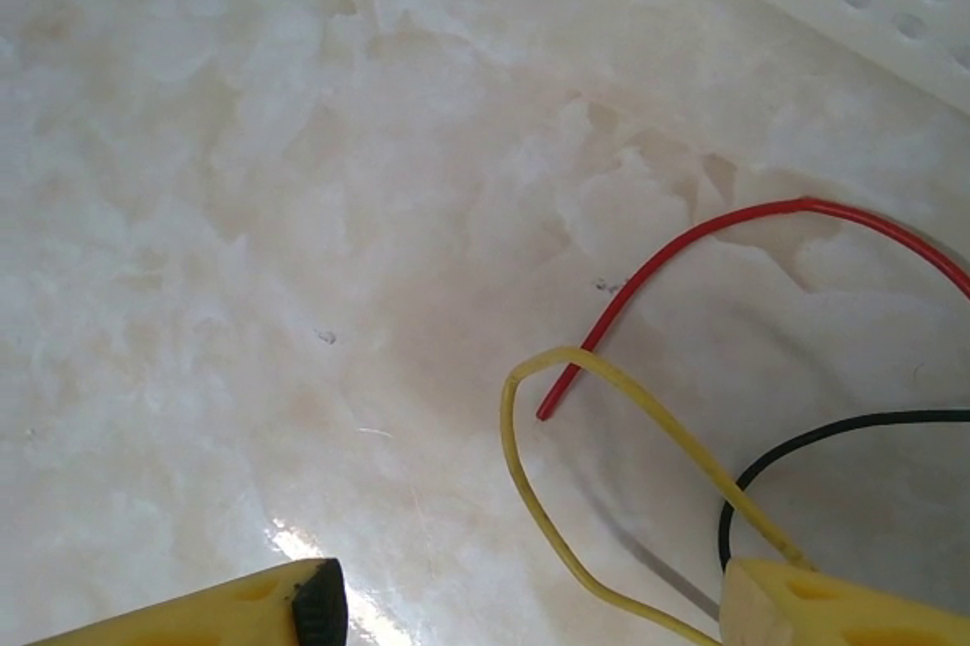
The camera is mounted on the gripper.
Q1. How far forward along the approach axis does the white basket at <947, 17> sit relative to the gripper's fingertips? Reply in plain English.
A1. 0.085 m or so.

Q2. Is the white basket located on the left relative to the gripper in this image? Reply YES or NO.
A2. NO

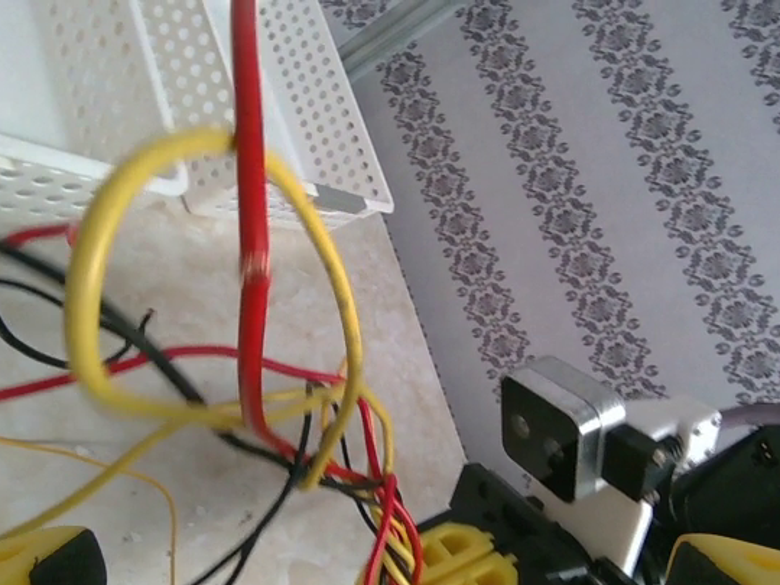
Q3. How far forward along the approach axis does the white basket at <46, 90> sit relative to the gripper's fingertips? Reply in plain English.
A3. 0.318 m or so.

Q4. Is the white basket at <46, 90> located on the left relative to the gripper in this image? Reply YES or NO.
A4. YES

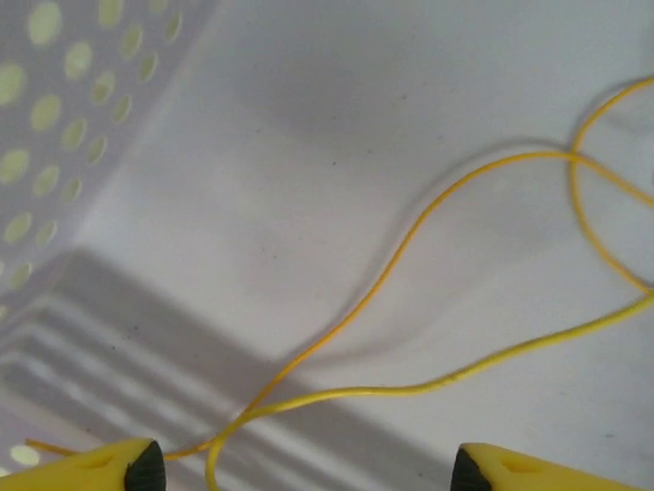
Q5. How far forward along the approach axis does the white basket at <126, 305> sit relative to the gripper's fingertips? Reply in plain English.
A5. 0.074 m or so.

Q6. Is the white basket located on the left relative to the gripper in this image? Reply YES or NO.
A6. YES

